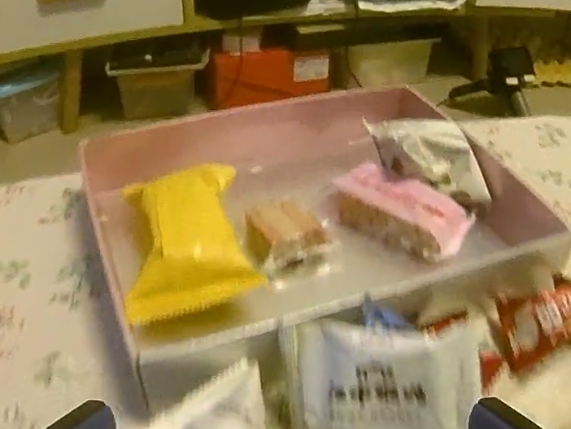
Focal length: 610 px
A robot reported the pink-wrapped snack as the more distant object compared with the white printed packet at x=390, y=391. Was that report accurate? Yes
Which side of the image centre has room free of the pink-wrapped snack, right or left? Left
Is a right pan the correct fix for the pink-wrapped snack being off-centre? Yes
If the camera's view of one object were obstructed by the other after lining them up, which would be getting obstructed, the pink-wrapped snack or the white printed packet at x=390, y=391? The pink-wrapped snack
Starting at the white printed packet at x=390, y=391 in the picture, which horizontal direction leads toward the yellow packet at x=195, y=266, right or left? Left
